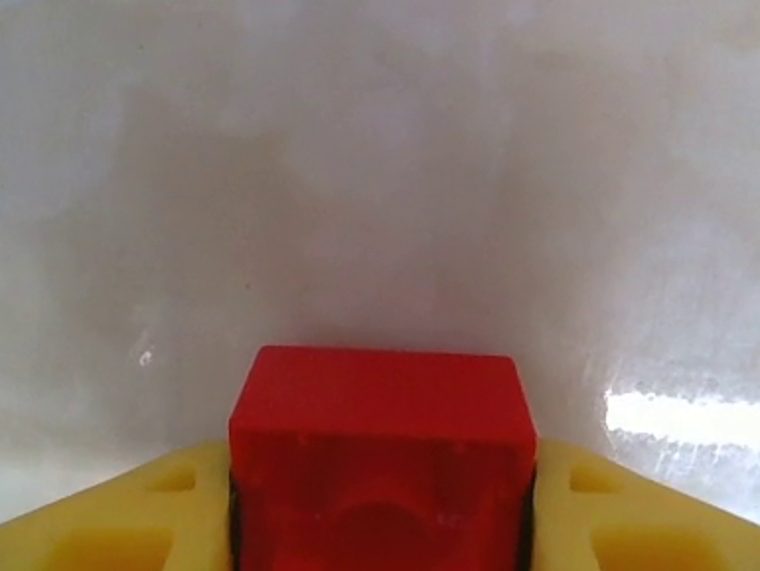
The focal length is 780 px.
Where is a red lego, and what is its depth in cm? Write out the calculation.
Position in the image: (383, 463)
Endpoints: (237, 508), (522, 508)
Size in pixels = 522 − 237 = 285 px
Actual size ≈ 2.8 cm
Depth = focal length × actual size ÷ size in pixels = 780 × 2.8 ÷ 285 = 7.7 cm
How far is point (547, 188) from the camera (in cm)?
9.5
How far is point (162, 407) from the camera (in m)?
0.10
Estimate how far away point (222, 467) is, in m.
0.08
